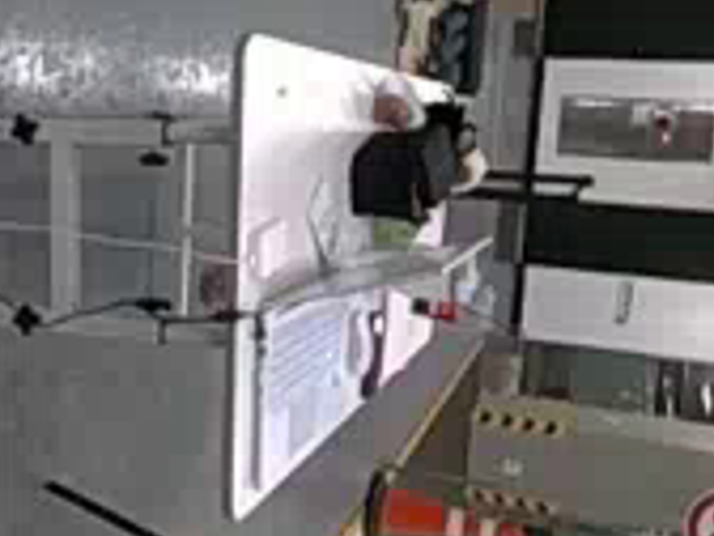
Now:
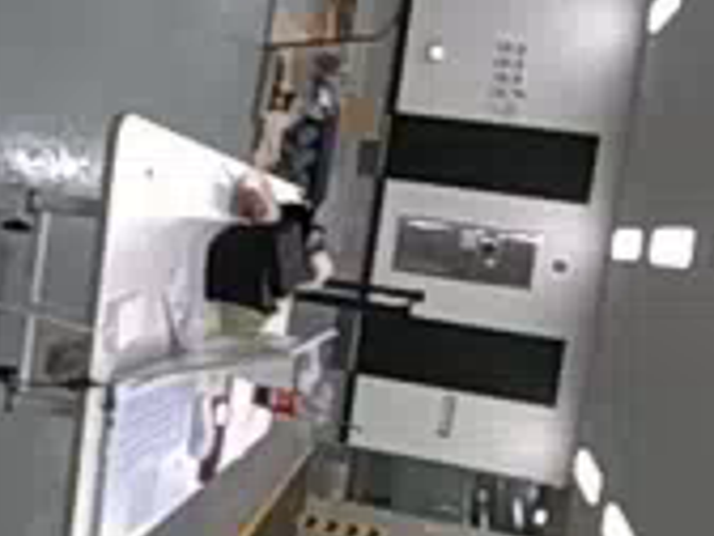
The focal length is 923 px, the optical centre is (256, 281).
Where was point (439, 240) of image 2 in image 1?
[608, 118]
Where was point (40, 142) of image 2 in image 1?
[178, 63]
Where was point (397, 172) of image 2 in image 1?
[557, 49]
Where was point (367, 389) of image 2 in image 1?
[537, 279]
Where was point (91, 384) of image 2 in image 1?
[239, 316]
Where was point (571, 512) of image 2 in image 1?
out of view
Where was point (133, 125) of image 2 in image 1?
[260, 45]
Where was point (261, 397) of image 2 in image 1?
[419, 307]
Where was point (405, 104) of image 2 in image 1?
out of view
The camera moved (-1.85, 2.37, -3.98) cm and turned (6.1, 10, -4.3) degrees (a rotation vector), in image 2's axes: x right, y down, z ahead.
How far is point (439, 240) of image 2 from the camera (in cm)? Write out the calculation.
In image 1: (608, 118)
Lens distortion: small
Corrected for the turn = (608, 118) rotated by (-6.1, -10, 4.3) degrees = (437, 243)
Shift in y = 243 - 240 = 3 px, too small to triangulate
Depth: about 996.5 cm
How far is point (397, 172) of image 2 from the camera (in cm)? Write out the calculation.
In image 1: (557, 49)
Lens distortion: small
Corrected for the turn = (557, 49) rotated by (-6.1, -10, 4.3) degrees = (395, 174)
Shift in x = 395 - 397 = -2 px, too small to triangulate
Depth: about 1007.3 cm
